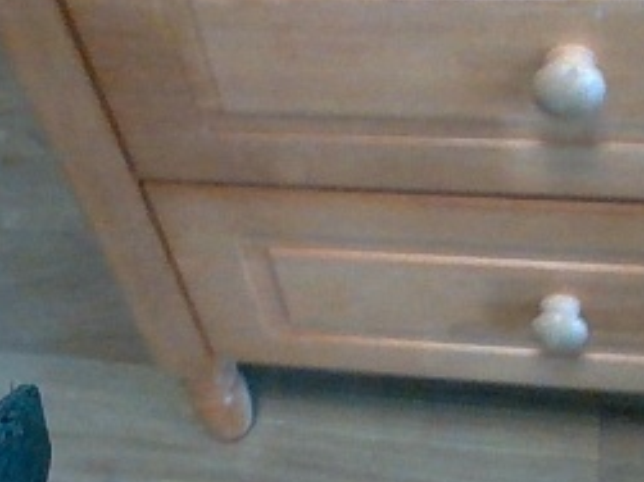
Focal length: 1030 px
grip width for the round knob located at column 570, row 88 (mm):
24
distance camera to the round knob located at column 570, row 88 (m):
0.36
